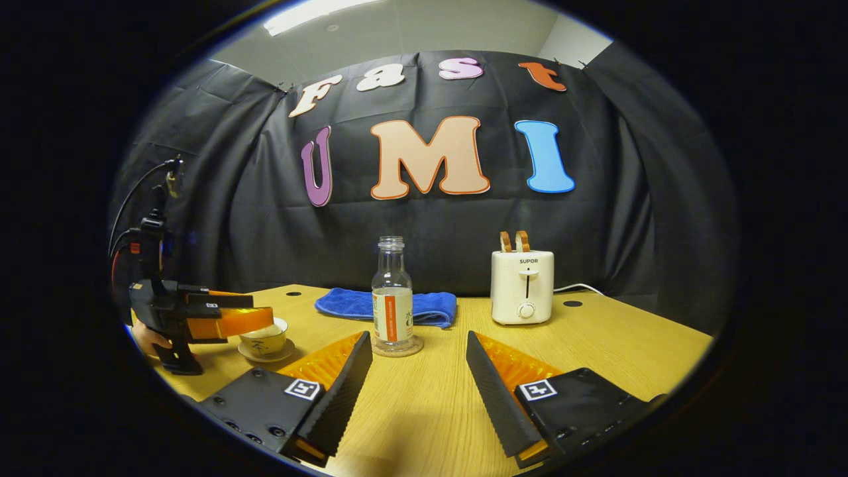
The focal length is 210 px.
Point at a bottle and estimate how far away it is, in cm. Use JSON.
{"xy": [391, 296], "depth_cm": 27.7}
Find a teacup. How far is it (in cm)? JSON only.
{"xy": [264, 339], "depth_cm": 18.4}
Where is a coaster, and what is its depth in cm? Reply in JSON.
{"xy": [397, 348], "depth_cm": 28.0}
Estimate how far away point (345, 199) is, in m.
0.672
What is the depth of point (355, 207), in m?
0.665
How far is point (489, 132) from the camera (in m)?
0.551
